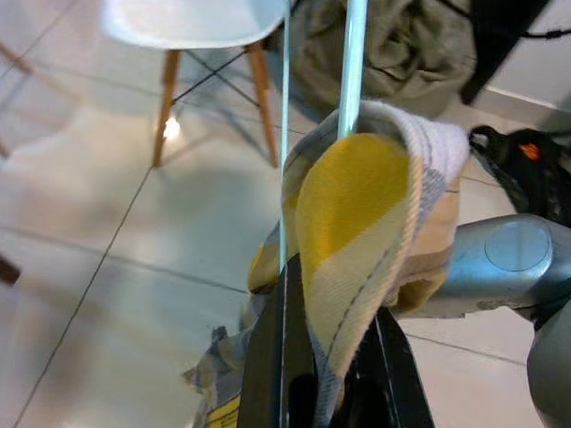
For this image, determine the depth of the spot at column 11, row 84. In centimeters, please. It's 118.4 cm away.
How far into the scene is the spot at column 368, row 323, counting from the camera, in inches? 2.5 in, roughly.
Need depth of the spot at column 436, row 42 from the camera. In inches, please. Maybe 39.3 in.
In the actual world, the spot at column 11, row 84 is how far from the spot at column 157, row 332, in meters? Around 0.923 m, point to point.
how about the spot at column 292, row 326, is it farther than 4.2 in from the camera No.
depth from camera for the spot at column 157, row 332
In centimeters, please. It's roughly 87.4 cm from the lens.
